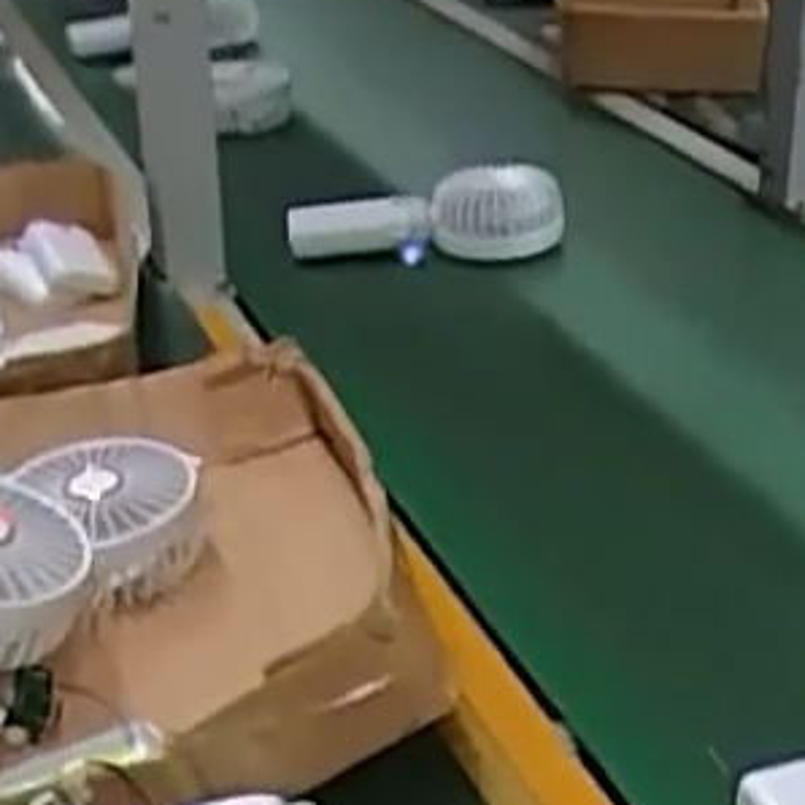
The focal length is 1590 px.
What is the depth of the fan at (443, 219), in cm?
105.5
